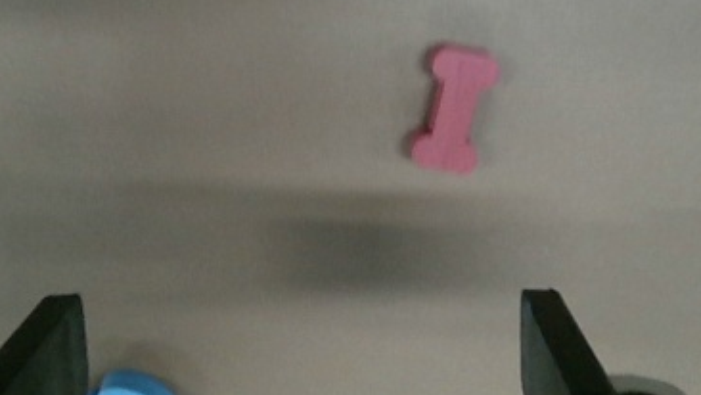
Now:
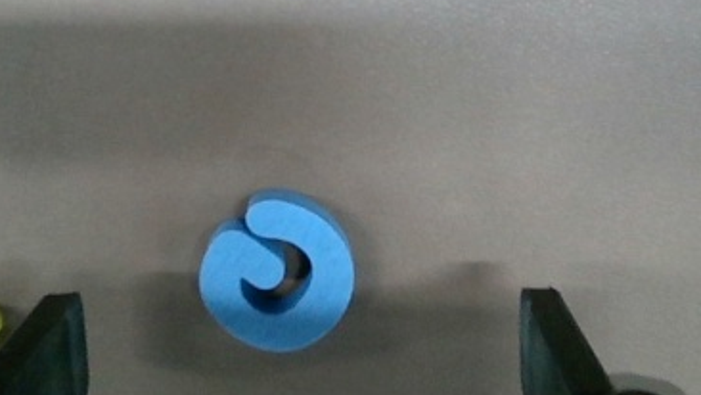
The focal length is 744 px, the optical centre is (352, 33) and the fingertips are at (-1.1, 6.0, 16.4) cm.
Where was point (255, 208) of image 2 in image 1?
[104, 392]
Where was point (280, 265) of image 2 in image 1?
out of view
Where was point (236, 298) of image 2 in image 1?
out of view
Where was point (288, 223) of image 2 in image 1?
out of view
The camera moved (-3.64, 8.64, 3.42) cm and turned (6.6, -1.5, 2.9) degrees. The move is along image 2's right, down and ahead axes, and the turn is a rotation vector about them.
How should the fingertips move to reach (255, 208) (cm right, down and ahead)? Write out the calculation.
In image 1: (104, 392)
Lens distortion: small
Without the rotation = (104, 392) rotated by (-6.6, 1.5, -2.9) degrees = (131, 513)
Parallax in y = 513 - 208 = 305 px
Pixels from centre = 513 - 33 = 480 px
Depth = (focal length * move down - pixels from centre * move ahead) / parallax = (744 * 8.64 - 480 * 3.42) / 305 = (6428.16 - 1641.6) / 305 = 4786.56 / 305 = 15.7 cm
Right of the camera = (x - centre x) * depth / focal length = (255 - 352) * 15.7 / 744 = -2.0 cm
Down from the camera = (y - centre y) * depth / focal length = (208 - 33) * 15.7 / 744 = 3.7 cm
From the fingertips = (right, down, depth) - fingertips = (-2.0, 3.7, 15.7) - (-1.1, 6.0, 16.4) = (-0.9, -2.3, -0.7) cm
Is that point where the fingertips would close? no
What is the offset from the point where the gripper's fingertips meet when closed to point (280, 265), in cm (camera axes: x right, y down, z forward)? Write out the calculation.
In image 1: out of view, so can't triangulate
Depth ~ 15.5 cm
Right of the camera = (x - centre x) * depth / focal length = (280 - 352) * 15.5 / 744 = -1.5 cm
Down from the camera = (y - centre y) * depth / focal length = (265 - 33) * 15.5 / 744 = 4.8 cm
From the fingertips = (right, down, depth) - fingertips = (-1.5, 4.8, 15.5) - (-1.1, 6.0, 16.4) = (-0.4, -1.2, -0.9) cm
Is that point where the fingertips would close? maybe
